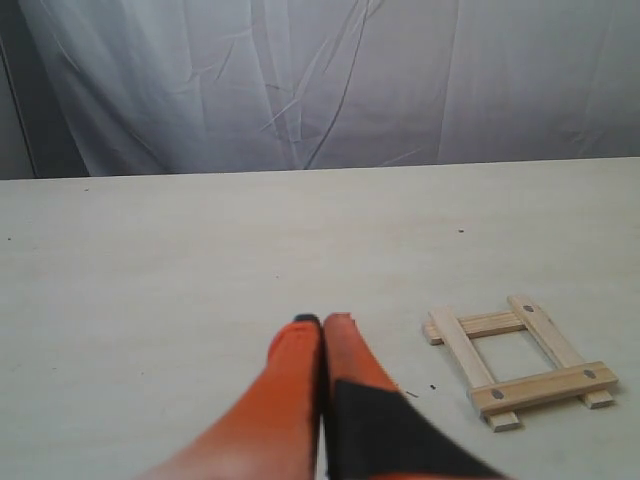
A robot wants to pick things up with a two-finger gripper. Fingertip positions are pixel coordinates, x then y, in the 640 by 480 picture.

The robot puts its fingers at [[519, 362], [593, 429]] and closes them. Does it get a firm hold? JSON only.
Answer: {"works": true}

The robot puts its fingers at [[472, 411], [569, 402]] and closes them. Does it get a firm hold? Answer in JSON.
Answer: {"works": false, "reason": "finger_hits_object"}

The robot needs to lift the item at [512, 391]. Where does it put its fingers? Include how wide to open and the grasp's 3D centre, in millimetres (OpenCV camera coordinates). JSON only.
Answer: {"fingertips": [[523, 375], [561, 419]], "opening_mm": 40, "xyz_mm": [156, 125, 348]}

